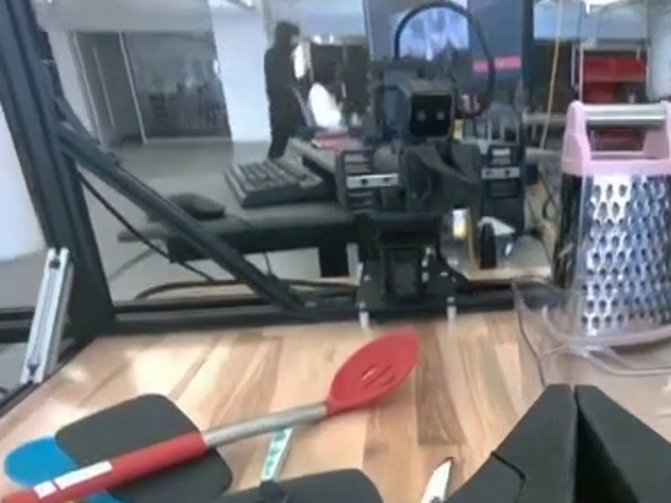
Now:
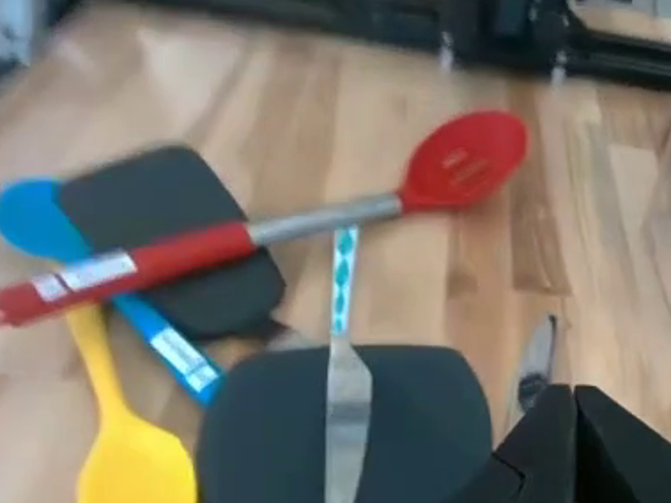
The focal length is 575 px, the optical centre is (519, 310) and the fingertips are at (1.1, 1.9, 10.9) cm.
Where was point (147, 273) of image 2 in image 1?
[121, 471]
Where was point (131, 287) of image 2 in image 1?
[107, 484]
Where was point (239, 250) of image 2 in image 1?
[194, 450]
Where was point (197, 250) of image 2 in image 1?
[160, 453]
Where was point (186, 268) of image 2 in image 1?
[152, 467]
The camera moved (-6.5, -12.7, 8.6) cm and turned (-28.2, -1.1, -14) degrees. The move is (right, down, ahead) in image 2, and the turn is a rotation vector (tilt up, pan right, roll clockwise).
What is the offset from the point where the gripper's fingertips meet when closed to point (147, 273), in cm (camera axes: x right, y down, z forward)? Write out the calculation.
Match in image 1: (121, 471)
Lens distortion: small
Without the rotation = (121, 471) rotated by (28.2, 1.1, 14) degrees = (135, 82)
Disparity in y = 82 - 273 = -191 px
Pixels from centre = 82 - 310 = -228 px
Depth = (focal length * move down - pixels from centre * move ahead) / disparity = (575 * (-12.7) - (-228) * 8.6) / (-191) = (-7302.5 - (-1960.8)) / (-191) = -5341.7 / (-191) = 28.0 cm
Right of the camera ~ -18.3 cm
Down from the camera ~ -1.8 cm
From the fingertips = (right, down, depth) - fingertips = (-18.3, -1.8, 28.0) - (1.1, 1.9, 10.9) = (-19.4, -3.7, 17.1) cm
Is that point where the fingertips would close? no
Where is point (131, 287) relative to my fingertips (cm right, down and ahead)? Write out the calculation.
Match in image 1: (107, 484)
Lens distortion: small
Without the rotation = (107, 484) rotated by (28.2, 1.1, 14) degrees = (122, 92)
Disparity in y = 92 - 287 = -195 px
Pixels from centre = 92 - 310 = -218 px
Depth = (focal length * move down - pixels from centre * move ahead) / disparity = (575 * (-12.7) - (-218) * 8.6) / (-195) = (-7302.5 - (-1874.8)) / (-195) = -5427.7 / (-195) = 27.8 cm
Right of the camera ~ -19.0 cm
Down from the camera ~ -1.1 cm
From the fingertips = (right, down, depth) - fingertips = (-19.0, -1.1, 27.8) - (1.1, 1.9, 10.9) = (-20.1, -3.0, 16.9) cm
Is that point where the fingertips would close? no
